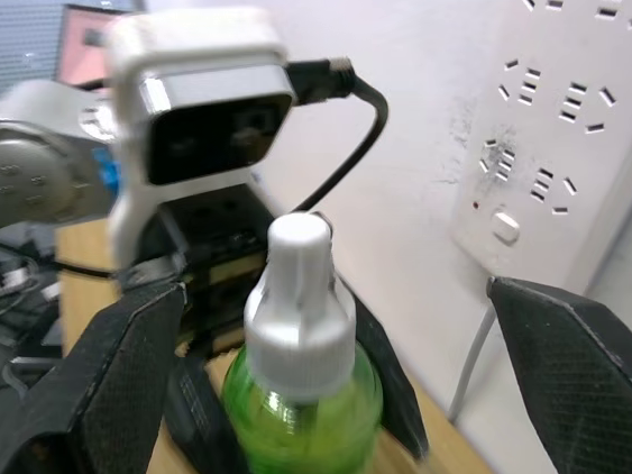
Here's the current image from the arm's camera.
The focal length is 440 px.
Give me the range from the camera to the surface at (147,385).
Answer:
3.0 inches
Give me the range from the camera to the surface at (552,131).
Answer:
8.0 inches
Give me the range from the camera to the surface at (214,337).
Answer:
6.3 inches
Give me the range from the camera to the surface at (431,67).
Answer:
11.7 inches
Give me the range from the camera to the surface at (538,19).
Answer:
7.7 inches
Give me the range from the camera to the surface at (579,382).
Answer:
2.8 inches
